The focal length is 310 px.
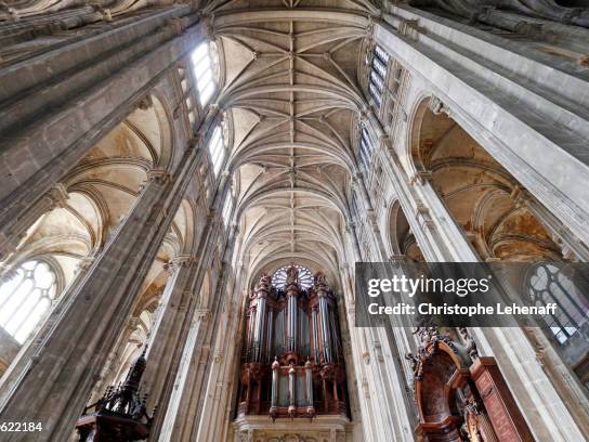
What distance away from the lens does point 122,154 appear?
10004 millimetres

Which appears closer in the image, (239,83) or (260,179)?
(239,83)

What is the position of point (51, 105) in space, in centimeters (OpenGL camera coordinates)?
(-382, 181, -481)

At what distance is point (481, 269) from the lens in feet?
20.5

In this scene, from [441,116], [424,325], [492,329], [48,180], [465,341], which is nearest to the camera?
[48,180]

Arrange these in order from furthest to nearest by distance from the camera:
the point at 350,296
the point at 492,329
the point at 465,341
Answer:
1. the point at 350,296
2. the point at 465,341
3. the point at 492,329

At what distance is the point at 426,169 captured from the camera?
33.4ft

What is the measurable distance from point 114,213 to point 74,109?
7569 millimetres

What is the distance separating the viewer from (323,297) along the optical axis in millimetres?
20993

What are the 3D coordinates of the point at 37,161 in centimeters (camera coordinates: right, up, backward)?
(-369, 85, -440)

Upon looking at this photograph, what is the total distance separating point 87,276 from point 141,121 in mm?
5452

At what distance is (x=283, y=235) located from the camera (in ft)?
79.0

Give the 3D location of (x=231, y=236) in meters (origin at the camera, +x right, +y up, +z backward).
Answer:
(-3.61, -0.89, -17.44)

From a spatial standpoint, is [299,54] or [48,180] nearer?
[48,180]

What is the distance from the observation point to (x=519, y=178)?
4.64 metres

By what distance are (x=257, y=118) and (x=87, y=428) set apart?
587 inches

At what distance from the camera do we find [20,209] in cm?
414

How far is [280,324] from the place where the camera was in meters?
20.6

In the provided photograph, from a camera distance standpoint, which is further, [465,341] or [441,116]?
[441,116]

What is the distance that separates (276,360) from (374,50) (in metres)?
16.3

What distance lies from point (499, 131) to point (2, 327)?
16498mm

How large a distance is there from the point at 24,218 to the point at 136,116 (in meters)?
4.32

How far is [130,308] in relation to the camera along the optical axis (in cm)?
640
